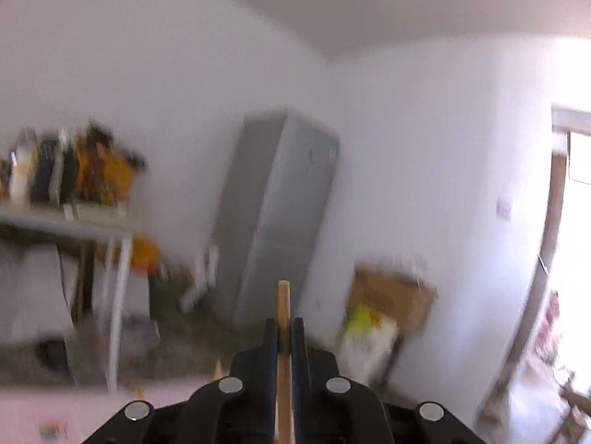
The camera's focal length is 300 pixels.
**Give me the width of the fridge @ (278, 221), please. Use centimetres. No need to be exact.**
85 cm

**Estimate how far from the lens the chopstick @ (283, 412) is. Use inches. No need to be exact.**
5 in

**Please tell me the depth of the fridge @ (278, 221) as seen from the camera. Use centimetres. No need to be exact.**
214 cm

